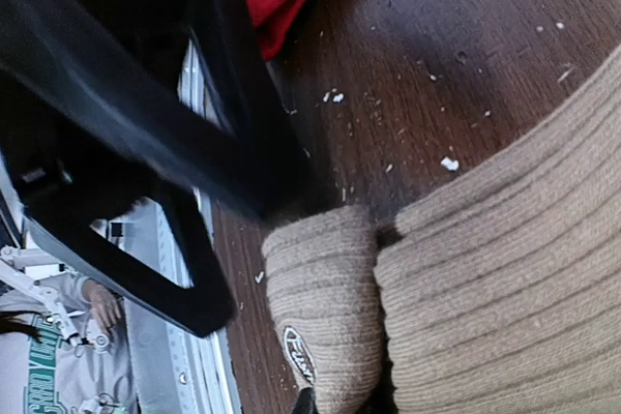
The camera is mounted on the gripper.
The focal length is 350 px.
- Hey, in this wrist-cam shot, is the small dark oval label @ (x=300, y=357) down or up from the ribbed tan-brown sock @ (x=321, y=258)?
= down
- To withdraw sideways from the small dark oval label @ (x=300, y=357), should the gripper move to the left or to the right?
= right
